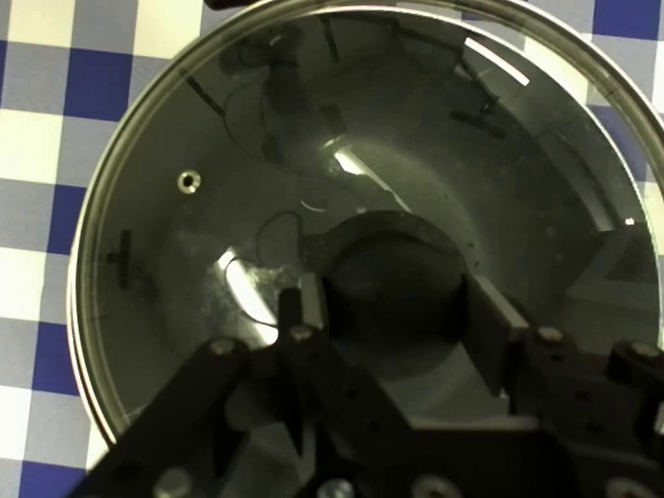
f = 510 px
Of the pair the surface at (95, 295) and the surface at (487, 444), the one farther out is the surface at (95, 295).
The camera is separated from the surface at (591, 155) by 0.207 m.
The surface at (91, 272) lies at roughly 0.209 m from the camera.
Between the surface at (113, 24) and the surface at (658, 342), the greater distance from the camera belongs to the surface at (113, 24).
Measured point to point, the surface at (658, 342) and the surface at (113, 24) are 0.331 m apart.
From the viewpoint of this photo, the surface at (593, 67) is 0.205 m away.
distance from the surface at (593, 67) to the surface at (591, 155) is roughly 0.034 m
